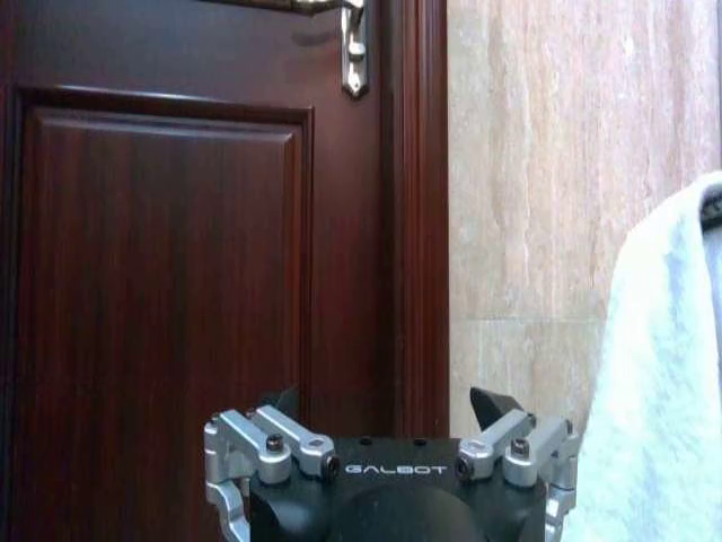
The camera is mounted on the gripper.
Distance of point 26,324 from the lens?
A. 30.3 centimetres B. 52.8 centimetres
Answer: B.
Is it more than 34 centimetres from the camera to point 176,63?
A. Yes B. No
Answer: A.
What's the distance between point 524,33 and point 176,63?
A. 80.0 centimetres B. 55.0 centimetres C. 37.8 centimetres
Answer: B.
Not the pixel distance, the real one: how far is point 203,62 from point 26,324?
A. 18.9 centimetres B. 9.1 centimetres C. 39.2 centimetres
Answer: C.
